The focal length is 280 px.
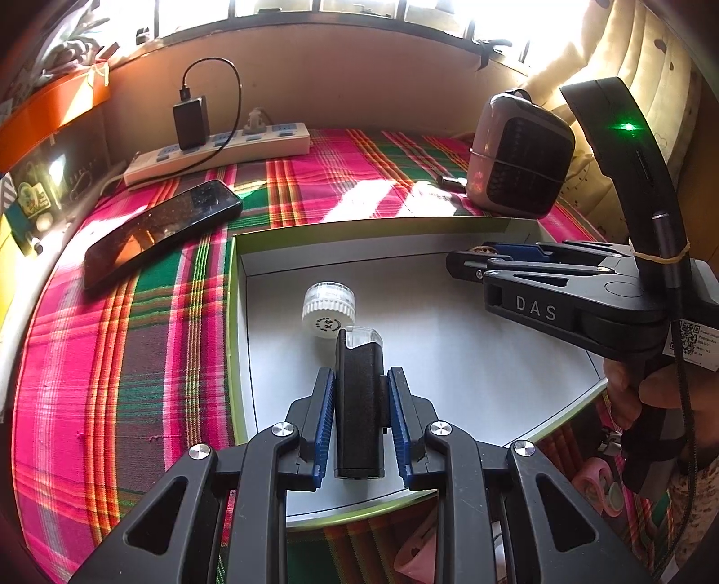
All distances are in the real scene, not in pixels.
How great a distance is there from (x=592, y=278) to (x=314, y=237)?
0.150 meters

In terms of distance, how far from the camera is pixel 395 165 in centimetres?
31.3

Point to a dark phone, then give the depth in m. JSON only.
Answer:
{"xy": [161, 229], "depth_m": 0.182}

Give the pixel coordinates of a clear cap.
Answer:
[365, 336]

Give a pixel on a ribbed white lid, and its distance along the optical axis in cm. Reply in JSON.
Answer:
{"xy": [327, 304], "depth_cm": 13.3}

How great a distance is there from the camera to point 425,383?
14.1 centimetres

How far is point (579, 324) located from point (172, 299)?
219mm

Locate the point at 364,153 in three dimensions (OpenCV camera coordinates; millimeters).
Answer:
(7, -202, 328)

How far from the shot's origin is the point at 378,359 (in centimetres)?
11.6

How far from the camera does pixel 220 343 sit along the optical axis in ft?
0.468

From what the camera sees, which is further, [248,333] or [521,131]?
[521,131]

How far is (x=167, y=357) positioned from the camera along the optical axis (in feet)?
0.432

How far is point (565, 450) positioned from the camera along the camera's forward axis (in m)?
0.119

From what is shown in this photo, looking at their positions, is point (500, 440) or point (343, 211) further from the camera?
point (343, 211)

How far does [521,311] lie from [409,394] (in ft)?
0.185

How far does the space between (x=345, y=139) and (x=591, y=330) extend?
1.299 ft

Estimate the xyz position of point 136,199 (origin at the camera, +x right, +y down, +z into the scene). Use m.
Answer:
(-0.264, -0.126, 0.232)

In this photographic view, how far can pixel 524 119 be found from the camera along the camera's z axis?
0.179 metres

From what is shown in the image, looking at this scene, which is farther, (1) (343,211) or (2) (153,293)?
(1) (343,211)

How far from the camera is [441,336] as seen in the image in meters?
0.161
